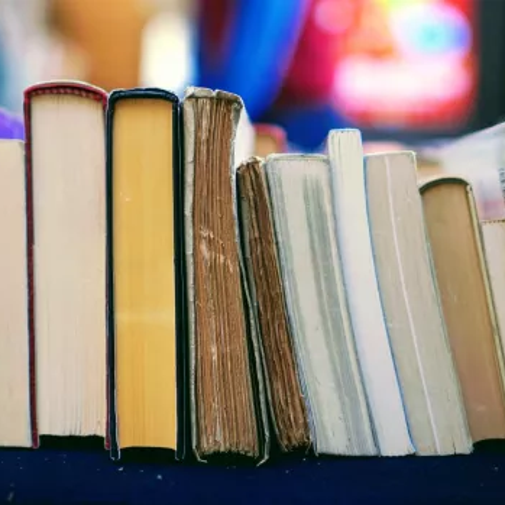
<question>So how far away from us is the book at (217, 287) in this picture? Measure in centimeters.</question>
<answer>About 58.9 cm.</answer>
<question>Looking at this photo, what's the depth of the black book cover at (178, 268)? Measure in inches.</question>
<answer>About 23.2 in.</answer>
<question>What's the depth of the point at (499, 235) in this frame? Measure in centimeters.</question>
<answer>Close to 61.9 cm.</answer>
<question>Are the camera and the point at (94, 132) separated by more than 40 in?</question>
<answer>no</answer>
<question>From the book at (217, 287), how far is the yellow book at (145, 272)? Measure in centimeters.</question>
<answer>4.3 cm or so.</answer>
